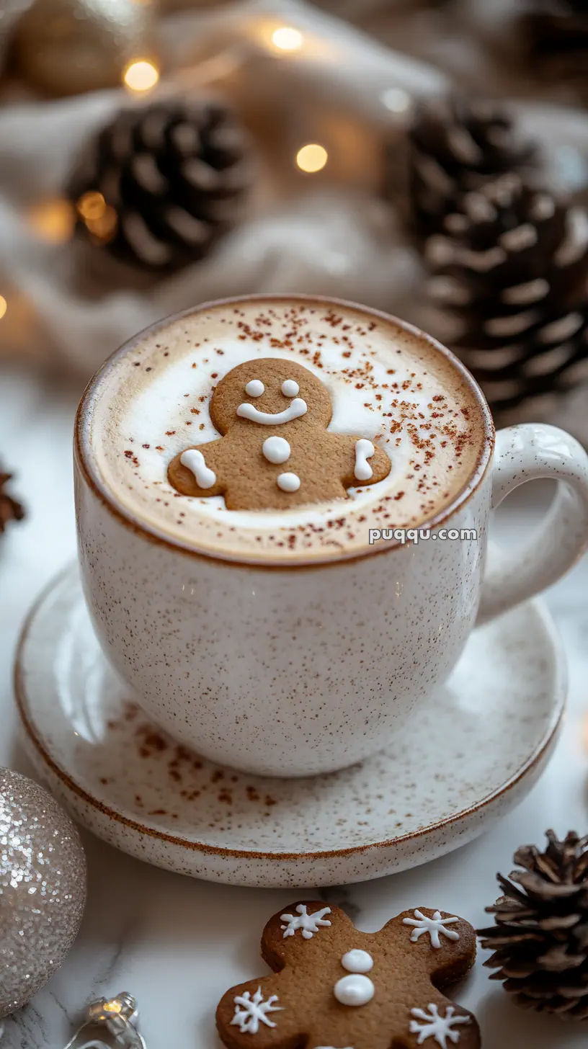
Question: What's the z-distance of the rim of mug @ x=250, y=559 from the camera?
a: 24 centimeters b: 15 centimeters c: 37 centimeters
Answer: c: 37 centimeters

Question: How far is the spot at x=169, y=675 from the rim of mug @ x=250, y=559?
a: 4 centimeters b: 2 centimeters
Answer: a: 4 centimeters

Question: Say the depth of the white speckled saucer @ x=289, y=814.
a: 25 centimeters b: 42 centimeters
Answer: b: 42 centimeters

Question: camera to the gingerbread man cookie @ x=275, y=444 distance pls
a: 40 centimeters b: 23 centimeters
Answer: a: 40 centimeters

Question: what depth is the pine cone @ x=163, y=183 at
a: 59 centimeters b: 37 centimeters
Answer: a: 59 centimeters

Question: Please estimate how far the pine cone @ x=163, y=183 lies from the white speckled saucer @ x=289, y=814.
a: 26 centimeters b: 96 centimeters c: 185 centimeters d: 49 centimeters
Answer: a: 26 centimeters

